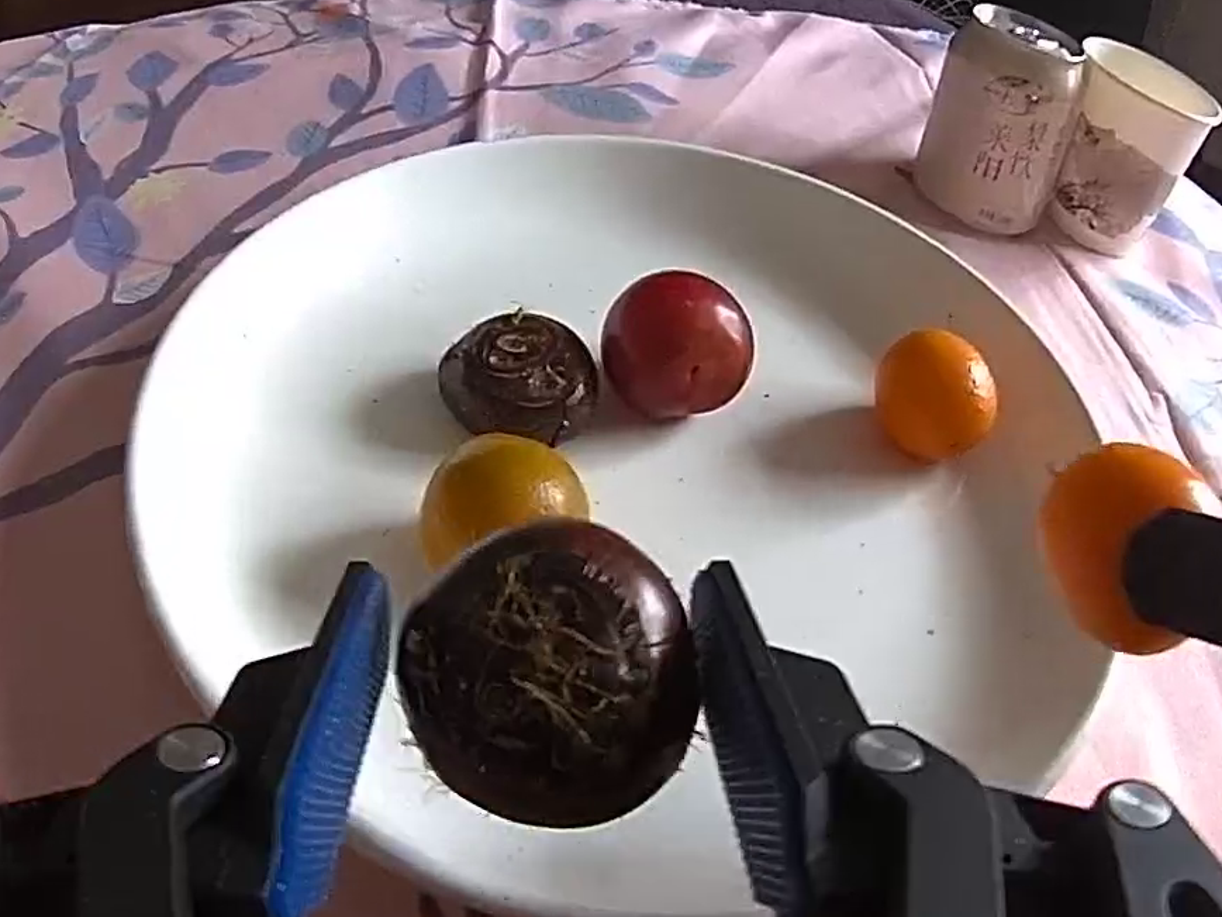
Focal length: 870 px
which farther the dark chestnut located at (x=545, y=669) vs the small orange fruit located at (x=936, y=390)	the small orange fruit
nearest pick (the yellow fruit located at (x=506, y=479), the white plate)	the yellow fruit
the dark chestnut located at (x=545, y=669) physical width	1.5in
